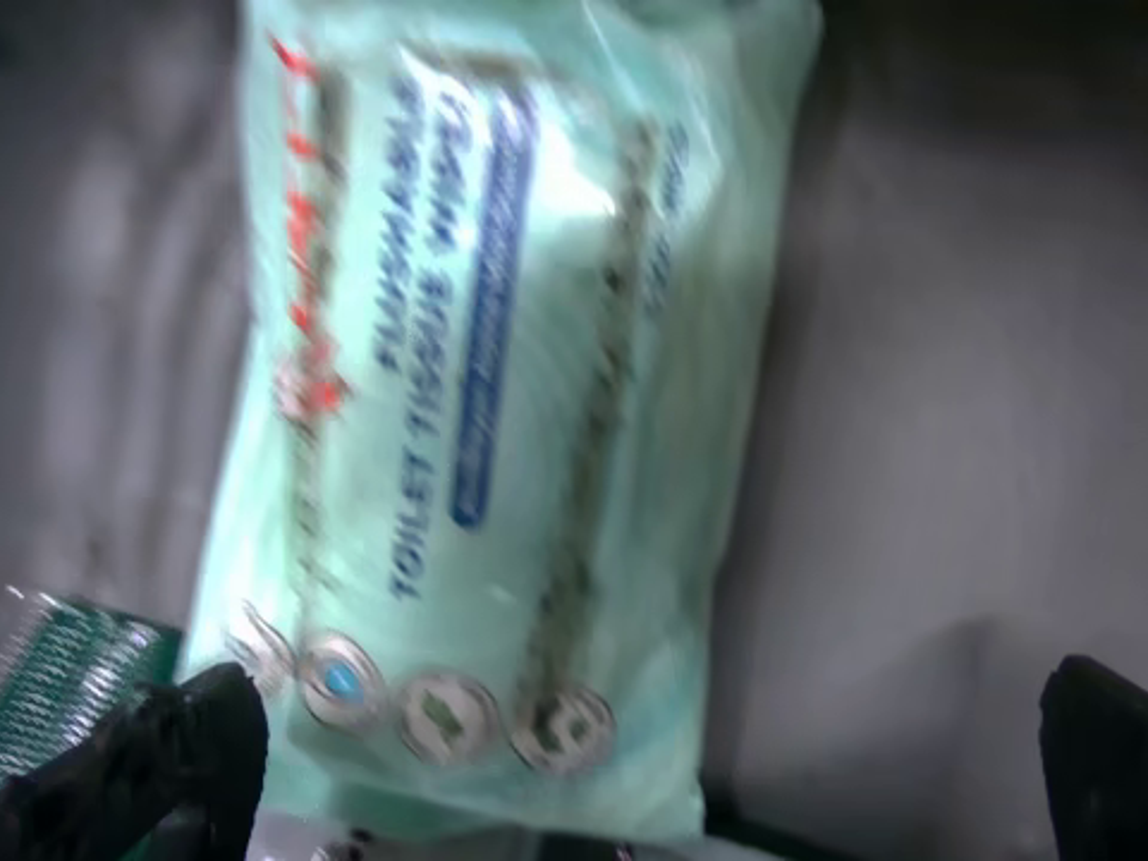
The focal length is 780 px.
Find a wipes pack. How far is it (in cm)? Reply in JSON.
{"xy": [517, 151], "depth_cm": 8.6}
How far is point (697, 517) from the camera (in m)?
0.10
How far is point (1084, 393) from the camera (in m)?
0.11
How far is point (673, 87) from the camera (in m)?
0.09
